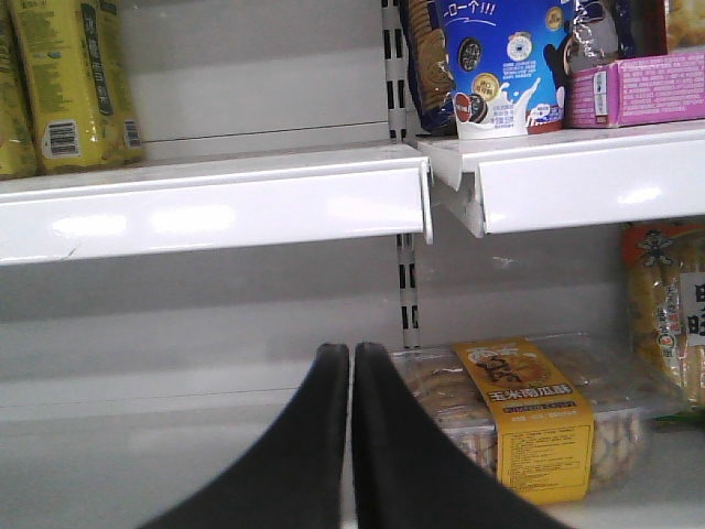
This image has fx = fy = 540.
Of the snack box near column 529, row 419 and the point at column 83, row 333, which is a longer way from the camera?
A: the point at column 83, row 333
B: the snack box near column 529, row 419
A: the point at column 83, row 333
From where the camera stands, is the point at column 399, row 201 or the point at column 488, row 252 closer?
A: the point at column 399, row 201
B: the point at column 488, row 252
A: the point at column 399, row 201
Would you say the point at column 262, row 301 or the point at column 659, row 364 is farther from the camera?
A: the point at column 659, row 364
B: the point at column 262, row 301
B: the point at column 262, row 301
